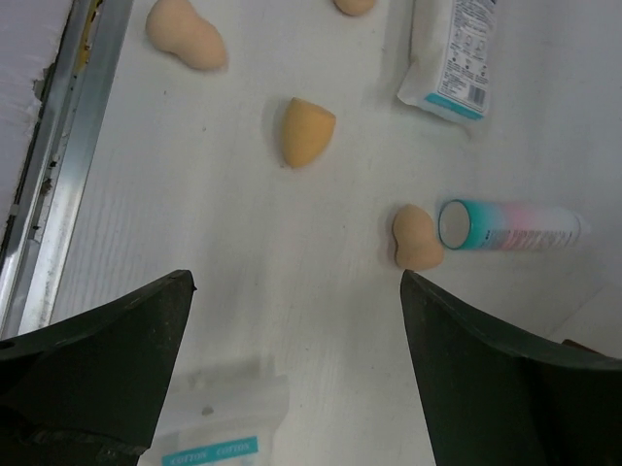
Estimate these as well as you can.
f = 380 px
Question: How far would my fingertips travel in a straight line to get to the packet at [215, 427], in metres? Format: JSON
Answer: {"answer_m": 0.164}

